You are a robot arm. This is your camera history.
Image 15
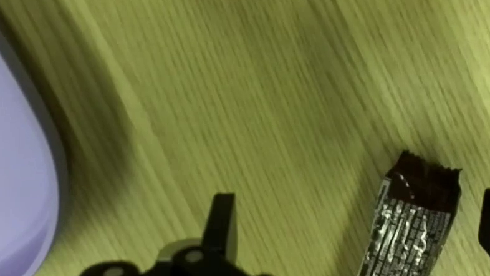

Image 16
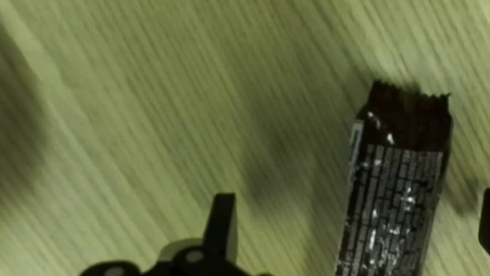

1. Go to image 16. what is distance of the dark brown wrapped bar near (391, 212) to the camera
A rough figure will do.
About 0.14 meters.
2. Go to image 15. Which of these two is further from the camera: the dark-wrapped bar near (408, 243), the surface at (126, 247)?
the surface at (126, 247)
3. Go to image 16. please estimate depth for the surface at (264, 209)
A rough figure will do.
Depth: 0.17 meters.
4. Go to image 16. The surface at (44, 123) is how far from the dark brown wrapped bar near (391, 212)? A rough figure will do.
Best guess: 0.13 meters.
